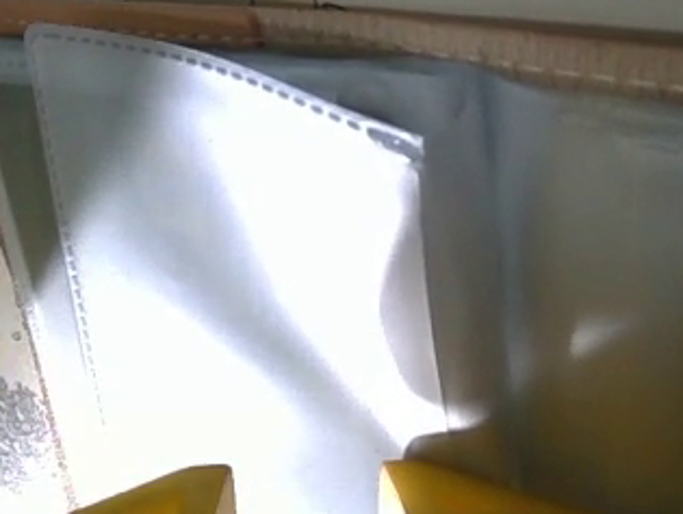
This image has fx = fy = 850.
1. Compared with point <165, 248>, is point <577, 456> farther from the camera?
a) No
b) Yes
a
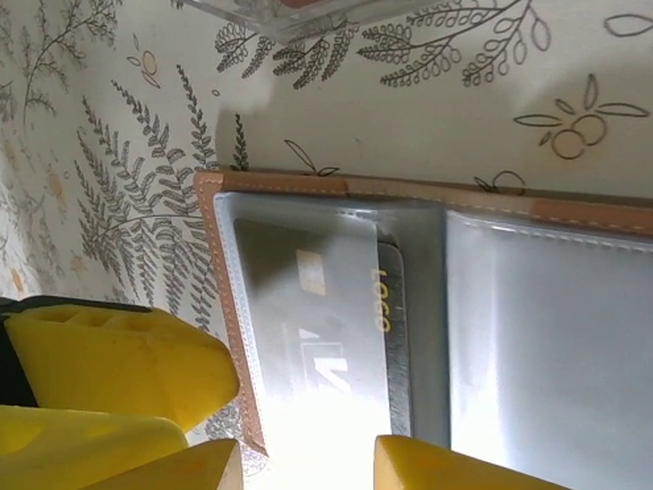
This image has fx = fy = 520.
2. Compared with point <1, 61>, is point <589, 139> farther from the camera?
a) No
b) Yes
a
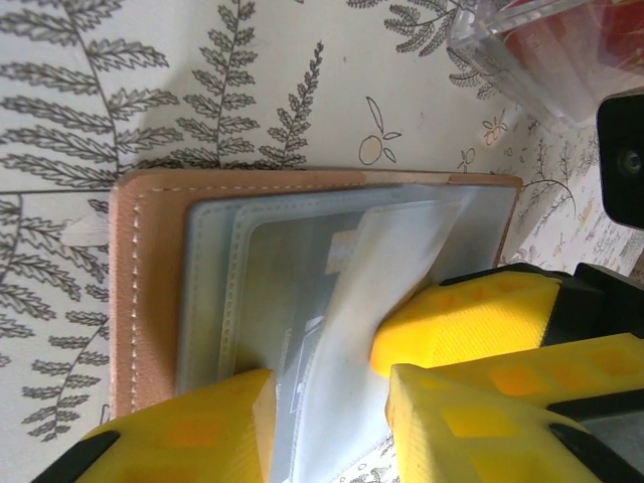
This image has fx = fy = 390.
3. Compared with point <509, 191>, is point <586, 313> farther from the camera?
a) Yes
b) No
b
